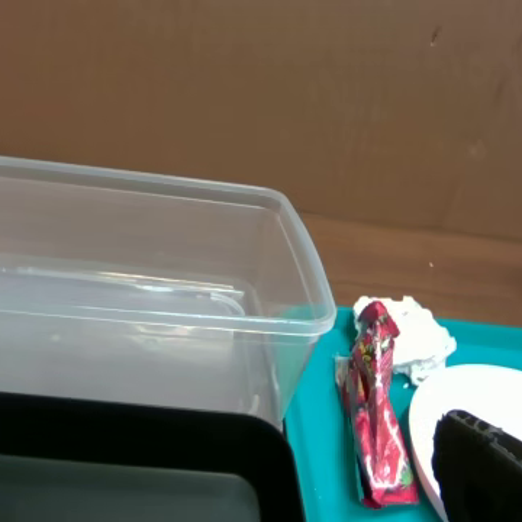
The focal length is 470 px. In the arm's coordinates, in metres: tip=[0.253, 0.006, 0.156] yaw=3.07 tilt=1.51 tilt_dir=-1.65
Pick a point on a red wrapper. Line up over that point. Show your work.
Red wrapper: pixel (363, 371)
Going straight down, the gripper lands: below the picture
Offset right in the picture: about 0.122 m
Offset up in the picture: about 0.172 m
Picture right, in the arm's axes = (cos(yaw), sin(yaw)) = (cos(3.07), sin(3.07)) = (-0.997, 0.072)
Picture up, in the arm's axes = (-sin(yaw), cos(yaw)) = (-0.072, -0.997)
Move = offset right * picture right + offset up * picture up = 0.122 * (-0.997, 0.072) + 0.172 * (-0.072, -0.997) = (-0.134, -0.163) m
Target = tip + move = (0.253, 0.006) + (-0.134, -0.163) = (0.119, -0.157) m
Distance to move = sqrt((-0.134)^2 + (-0.163)^2) = 0.211 m
Lined up before the move (within 0.02 m)? 0.211 >= 0.02, so no
